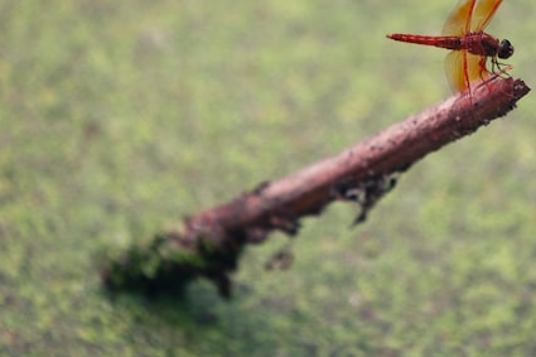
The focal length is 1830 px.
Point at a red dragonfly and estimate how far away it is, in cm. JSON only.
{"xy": [468, 38], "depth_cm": 59.2}
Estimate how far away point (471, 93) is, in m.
0.575
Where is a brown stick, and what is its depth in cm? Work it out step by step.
Position in the image: (304, 196)
Edges: (107, 285), (525, 86)
Size in the image = √((525 - 107)² + (285 - 86)²) = 463 px
Actual size ≈ 16.1 cm
Depth = focal length × actual size / size in the image = 1830 × 16.1 / 463 = 63.6 cm
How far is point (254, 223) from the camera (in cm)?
64.5
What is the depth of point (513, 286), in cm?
68.0
